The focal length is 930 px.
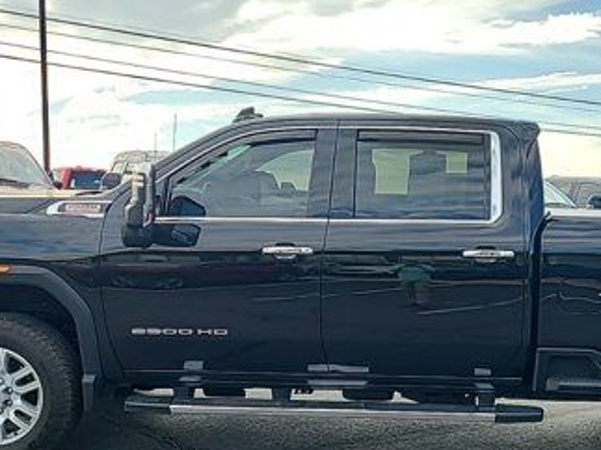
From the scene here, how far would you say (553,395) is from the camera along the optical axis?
4.99 metres

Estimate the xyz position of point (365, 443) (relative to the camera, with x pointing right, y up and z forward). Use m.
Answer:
(0.41, -1.40, 5.87)

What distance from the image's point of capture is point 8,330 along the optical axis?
17.6ft

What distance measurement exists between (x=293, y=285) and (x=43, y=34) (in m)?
20.2

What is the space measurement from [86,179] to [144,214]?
17.5 meters

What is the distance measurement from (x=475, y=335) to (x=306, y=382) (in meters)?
0.98

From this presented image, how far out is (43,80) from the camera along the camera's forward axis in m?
24.7

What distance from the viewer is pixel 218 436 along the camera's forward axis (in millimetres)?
6068

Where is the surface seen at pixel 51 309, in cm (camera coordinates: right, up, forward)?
(-144, -50, 558)

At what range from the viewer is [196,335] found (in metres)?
5.22

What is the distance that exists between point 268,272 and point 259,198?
46 cm

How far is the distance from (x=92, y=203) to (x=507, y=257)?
2360mm

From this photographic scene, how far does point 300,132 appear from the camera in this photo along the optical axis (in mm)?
5340

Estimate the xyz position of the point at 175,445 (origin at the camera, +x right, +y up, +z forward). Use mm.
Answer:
(-778, -1379, 5843)

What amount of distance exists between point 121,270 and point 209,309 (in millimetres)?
532

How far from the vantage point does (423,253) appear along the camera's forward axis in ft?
16.4

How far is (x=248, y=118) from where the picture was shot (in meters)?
5.57

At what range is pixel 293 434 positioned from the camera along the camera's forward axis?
609 cm
